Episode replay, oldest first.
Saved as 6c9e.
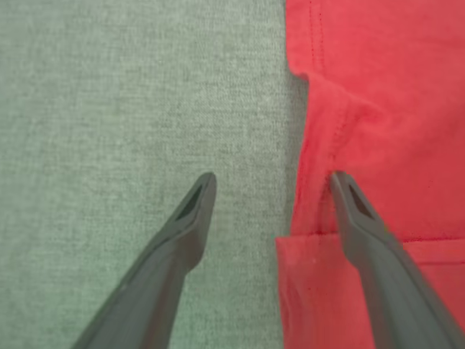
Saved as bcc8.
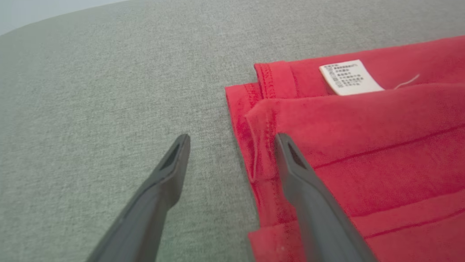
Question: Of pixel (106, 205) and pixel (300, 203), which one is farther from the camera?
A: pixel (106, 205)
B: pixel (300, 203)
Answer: A

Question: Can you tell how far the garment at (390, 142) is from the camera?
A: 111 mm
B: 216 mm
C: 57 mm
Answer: A

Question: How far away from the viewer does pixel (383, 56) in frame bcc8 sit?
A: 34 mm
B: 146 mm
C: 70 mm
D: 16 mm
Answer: B

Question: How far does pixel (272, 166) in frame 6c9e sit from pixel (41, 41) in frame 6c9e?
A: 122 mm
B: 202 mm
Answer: A

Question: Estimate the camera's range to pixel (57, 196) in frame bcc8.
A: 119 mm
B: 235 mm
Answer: A

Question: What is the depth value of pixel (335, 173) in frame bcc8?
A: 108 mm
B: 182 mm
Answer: A

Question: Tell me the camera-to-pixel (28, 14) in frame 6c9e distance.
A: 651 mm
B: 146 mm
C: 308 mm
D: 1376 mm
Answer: B

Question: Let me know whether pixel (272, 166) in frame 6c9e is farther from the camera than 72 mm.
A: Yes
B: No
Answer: A

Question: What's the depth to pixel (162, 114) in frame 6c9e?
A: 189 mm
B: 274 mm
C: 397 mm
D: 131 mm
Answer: D

